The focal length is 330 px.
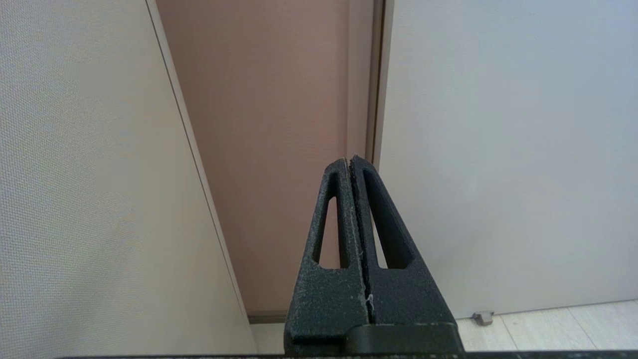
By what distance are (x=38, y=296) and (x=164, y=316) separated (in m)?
0.174

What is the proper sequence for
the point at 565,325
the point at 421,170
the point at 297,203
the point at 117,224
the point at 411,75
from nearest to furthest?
1. the point at 117,224
2. the point at 411,75
3. the point at 421,170
4. the point at 297,203
5. the point at 565,325

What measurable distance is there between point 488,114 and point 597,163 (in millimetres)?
259

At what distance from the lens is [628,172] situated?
0.597 m

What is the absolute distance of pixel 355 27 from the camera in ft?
1.549

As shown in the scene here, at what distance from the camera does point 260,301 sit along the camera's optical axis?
85.8cm

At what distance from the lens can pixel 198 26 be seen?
477mm

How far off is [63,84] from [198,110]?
0.326 meters

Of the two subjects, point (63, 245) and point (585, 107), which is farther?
point (585, 107)

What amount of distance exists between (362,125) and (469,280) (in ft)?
1.575

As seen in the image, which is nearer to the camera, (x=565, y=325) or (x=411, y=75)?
(x=411, y=75)

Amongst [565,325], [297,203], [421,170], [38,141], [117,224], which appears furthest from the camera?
[565,325]

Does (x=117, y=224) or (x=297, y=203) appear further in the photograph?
(x=297, y=203)

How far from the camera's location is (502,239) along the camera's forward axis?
68.5 cm

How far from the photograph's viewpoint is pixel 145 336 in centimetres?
31.8

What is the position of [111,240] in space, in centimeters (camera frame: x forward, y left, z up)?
(27.6, 17.5, -4.8)

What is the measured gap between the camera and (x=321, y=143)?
0.597 metres

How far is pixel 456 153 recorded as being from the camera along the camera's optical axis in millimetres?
546

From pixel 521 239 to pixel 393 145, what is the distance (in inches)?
15.53

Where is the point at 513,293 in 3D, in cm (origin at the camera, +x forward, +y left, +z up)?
(80.8, -49.2, -27.8)

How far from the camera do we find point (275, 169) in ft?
2.051

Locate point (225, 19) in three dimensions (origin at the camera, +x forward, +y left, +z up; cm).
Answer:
(47.3, 13.4, 23.9)

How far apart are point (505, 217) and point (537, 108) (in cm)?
23.3
